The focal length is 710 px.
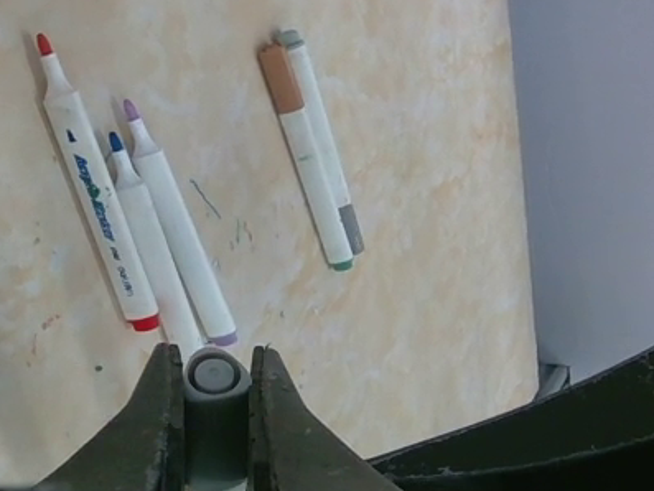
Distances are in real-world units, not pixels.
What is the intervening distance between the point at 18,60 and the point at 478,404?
45.2cm

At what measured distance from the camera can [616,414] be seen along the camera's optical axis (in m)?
0.144

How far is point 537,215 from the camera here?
0.711 m

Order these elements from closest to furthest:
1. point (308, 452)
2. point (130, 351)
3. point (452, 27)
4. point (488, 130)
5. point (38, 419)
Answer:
point (308, 452) → point (38, 419) → point (130, 351) → point (452, 27) → point (488, 130)

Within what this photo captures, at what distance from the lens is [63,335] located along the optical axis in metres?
0.240

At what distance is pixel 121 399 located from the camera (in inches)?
10.42

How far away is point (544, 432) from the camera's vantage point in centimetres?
15.0

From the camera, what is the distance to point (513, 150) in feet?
1.974

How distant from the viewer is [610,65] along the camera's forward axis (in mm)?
625

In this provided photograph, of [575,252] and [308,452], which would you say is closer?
[308,452]

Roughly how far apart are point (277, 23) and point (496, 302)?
0.333 meters

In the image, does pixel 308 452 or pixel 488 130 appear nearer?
pixel 308 452

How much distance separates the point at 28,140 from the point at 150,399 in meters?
0.150

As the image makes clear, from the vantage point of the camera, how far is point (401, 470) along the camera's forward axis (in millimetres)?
156

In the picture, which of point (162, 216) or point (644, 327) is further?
point (644, 327)

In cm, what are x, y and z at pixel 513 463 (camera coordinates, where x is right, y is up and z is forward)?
(3.7, -4.4, 14.8)

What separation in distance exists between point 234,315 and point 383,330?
0.463 ft

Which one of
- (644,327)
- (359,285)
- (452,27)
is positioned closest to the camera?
(359,285)

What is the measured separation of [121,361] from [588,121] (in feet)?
1.684

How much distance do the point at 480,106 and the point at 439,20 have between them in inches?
3.40

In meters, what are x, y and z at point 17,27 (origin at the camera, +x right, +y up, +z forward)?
(-0.100, 0.071, 0.220)

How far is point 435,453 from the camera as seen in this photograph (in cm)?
15.6

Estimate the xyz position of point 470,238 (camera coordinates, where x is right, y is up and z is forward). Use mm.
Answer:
(101, 5, 539)
